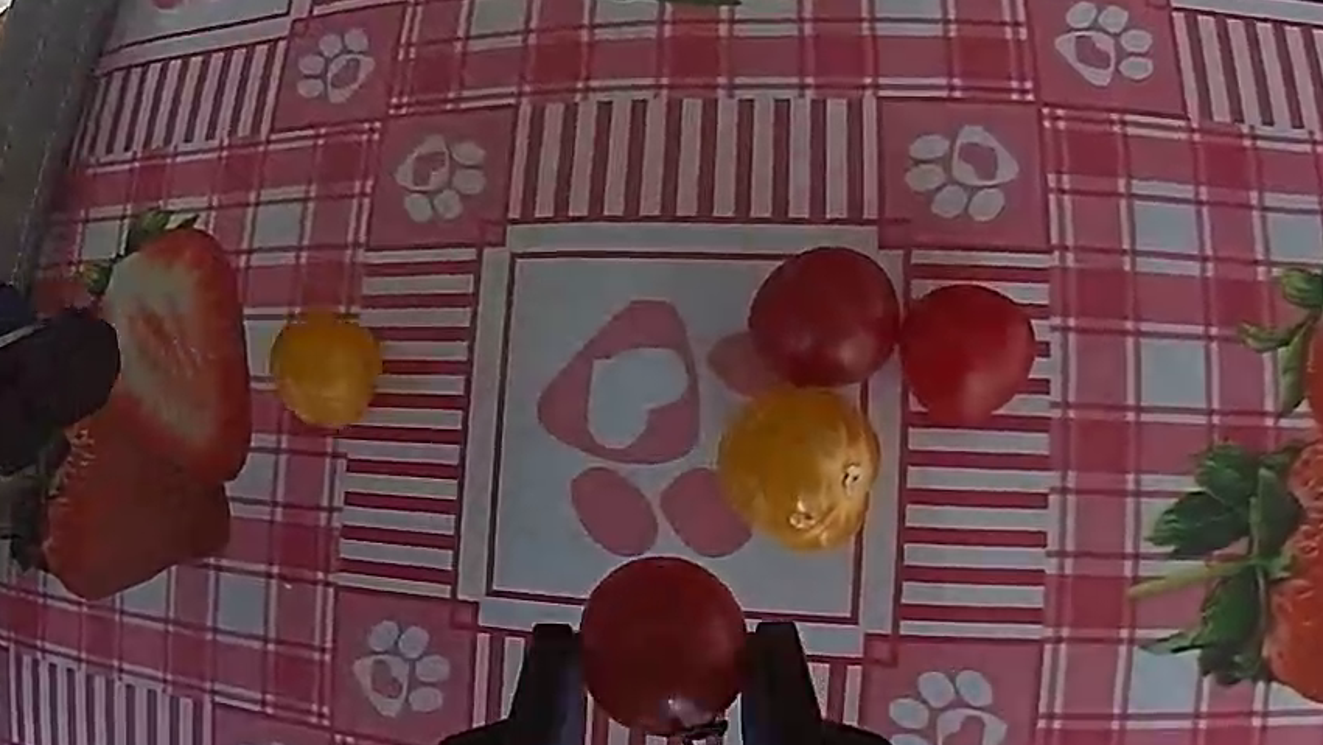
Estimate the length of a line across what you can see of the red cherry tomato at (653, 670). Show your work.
Real size ≈ 2.2 cm
Edge pixels: (630, 729), (696, 564)
Size in pixels = √((696 − 630)² + (729 − 564)²) = 178 px
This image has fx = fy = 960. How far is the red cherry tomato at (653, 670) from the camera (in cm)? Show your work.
Distance from the camera = focal length × real size / size in pixels = 960 × 2.2 / 178 = 11.9 cm
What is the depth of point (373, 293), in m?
0.180
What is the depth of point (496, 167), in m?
0.177
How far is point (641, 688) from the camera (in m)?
0.113
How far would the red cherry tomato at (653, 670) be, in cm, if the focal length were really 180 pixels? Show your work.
Distance from the camera = focal length × real size / size in pixels = 180 × 2.2 / 178 = 2.2 cm
